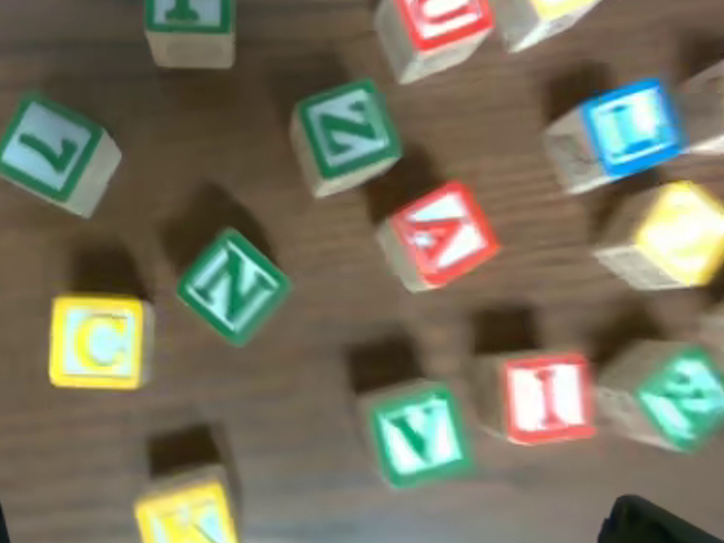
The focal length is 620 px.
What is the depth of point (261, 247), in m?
0.24
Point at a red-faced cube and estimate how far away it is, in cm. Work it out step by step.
Location: (436, 238)
Opposite edges: (393, 264), (481, 215)
Size in the image = √((481 − 393)² + (264 − 215)²) = 101 px
Physical size ≈ 3.6 cm
Distance = focal length × physical size / size in the image = 620 × 3.6 / 101 = 22.1 cm
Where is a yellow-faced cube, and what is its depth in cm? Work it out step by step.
Location: (101, 323)
Opposite edges: (52, 342), (149, 342)
Size in the image = 149 − 52 = 97 px
Physical size ≈ 3.2 cm
Distance = focal length × physical size / size in the image = 620 × 3.2 / 97 = 20.5 cm
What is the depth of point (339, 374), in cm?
24.4
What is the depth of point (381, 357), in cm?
24.6
